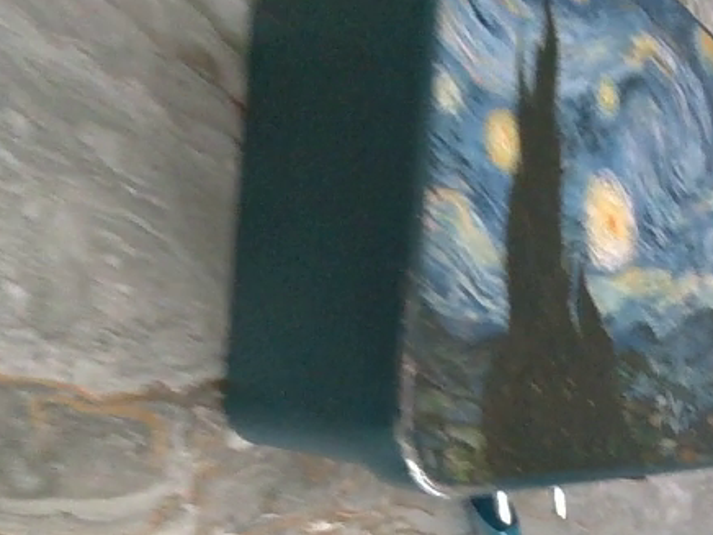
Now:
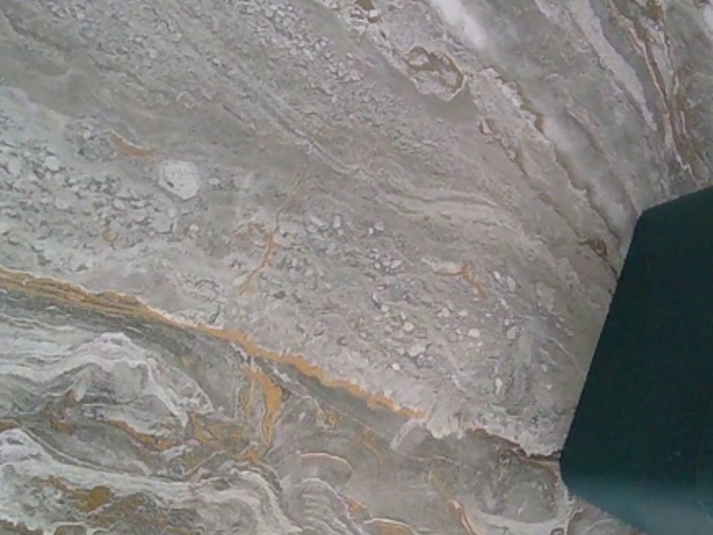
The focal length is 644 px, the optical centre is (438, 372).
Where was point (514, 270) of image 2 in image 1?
[21, 99]
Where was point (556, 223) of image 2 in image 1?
[109, 20]
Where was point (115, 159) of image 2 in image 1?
out of view
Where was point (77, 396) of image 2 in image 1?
out of view
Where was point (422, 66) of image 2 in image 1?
out of view
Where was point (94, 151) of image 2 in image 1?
out of view
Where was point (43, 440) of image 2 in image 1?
out of view
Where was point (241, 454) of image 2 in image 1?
out of view
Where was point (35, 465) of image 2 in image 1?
out of view
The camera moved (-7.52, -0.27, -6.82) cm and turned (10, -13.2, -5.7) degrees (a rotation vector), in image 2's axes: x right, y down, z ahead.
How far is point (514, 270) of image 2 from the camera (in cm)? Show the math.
Same point in image 1: (21, 99)
Lens distortion: small
Without the rotation = (21, 99) rotated by (-10, 13.2, 5.7) degrees = (242, 218)
Shift in x = 242 - 514 = -272 px
Pixels from centre = 242 - 438 = -196 px
Depth = (focal length · move right - pixels from centre · move ahead) / shift = (644 · (-7.52) - (-196) · (-6.82)) / (-272) = (-4842.88 - 1336.72) / (-272) = -6179.6 / (-272) = 22.7 cm
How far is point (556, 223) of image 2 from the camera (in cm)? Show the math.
Same point in image 1: (109, 20)
Lens distortion: small
Without the rotation = (109, 20) rotated by (-10, 13.2, 5.7) degrees = (321, 155)
Shift in x = 321 - 556 = -235 px
Pixels from centre = 321 - 438 = -117 px
Depth = (focal length · move right - pixels from centre · move ahead) / shift = (644 · (-7.52) - (-117) · (-6.82)) / (-235) = (-4842.88 - 797.94) / (-235) = -5640.82 / (-235) = 24.0 cm
